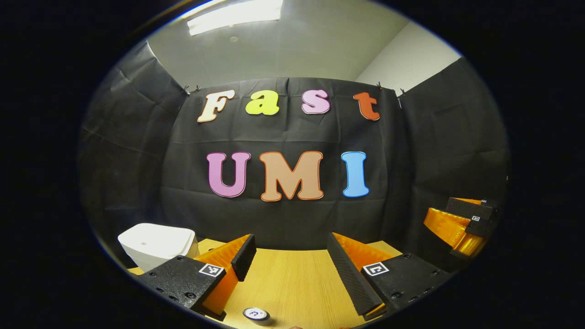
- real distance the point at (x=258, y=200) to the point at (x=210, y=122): 69.1 cm
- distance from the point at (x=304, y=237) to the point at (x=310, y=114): 83.6 cm
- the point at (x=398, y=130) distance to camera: 71.8 cm
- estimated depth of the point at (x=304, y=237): 75.0 cm
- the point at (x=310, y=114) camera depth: 82.9 cm
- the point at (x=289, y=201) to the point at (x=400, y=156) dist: 74.1 cm
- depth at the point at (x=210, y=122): 85.9 cm
